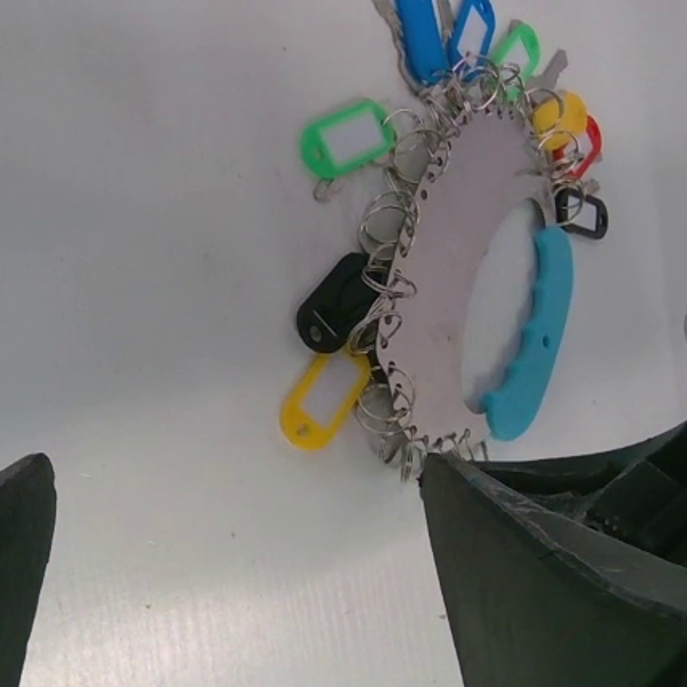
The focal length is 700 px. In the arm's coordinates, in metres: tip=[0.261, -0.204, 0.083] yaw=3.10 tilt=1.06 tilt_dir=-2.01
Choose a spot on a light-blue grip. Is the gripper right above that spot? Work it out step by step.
Light-blue grip: at (514, 402)
Spot straight below the gripper: (102, 458)
Offset right in the image ~ 0.200 m
Offset up in the image ~ 0.021 m
Image right, in the arm's axes = (cos(yaw), sin(yaw)) = (cos(3.10), sin(3.10)) = (-0.999, 0.042)
Image up, in the arm's axes = (-sin(yaw), cos(yaw)) = (-0.042, -0.999)
Move = offset right * image right + offset up * image up = 0.200 * (-0.999, 0.042) + 0.021 * (-0.042, -0.999) = (-0.201, -0.013) m
Target = tip + move = (0.261, -0.204) + (-0.201, -0.013) = (0.060, -0.217) m
Length of the move = sqrt((-0.201)**2 + (-0.013)**2) = 0.201 m
Lined up (within 0.02 m)? 0.201 >= 0.02, so no
